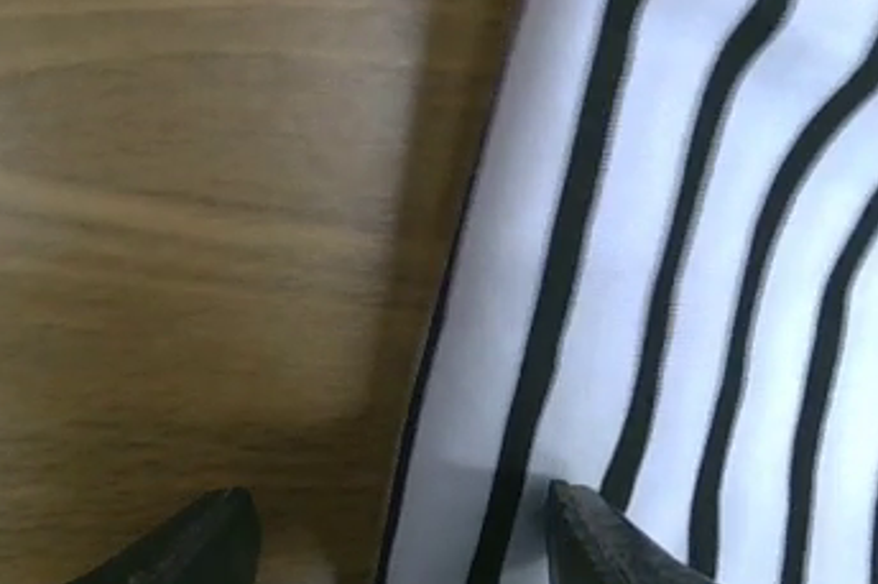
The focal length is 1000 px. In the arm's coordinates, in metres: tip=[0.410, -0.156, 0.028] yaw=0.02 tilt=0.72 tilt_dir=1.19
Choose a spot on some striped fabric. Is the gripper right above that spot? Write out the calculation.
Striped fabric: at (851, 256)
Spot straight below the gripper: (396, 500)
Error right in the picture ≈ 0.072 m
Error up in the picture ≈ 0.035 m
Picture right, in the arm's axes = (cos(yaw), sin(yaw)) = (cos(0.02), sin(0.02)) = (1.000, 0.020)
Picture up, in the arm's axes = (-sin(yaw), cos(yaw)) = (-0.020, 1.000)
Move = error right × picture right + error up × picture up = 0.072 × (1.000, 0.020) + 0.035 × (-0.020, 1.000) = (0.071, 0.036) m
New position = tip + move = (0.410, -0.156) + (0.071, 0.036) = (0.481, -0.120) m
Distance to move = √(0.071² + 0.036²) = 0.080 m
Lined up (within 0.02 m)? 0.080 ≥ 0.02, so no
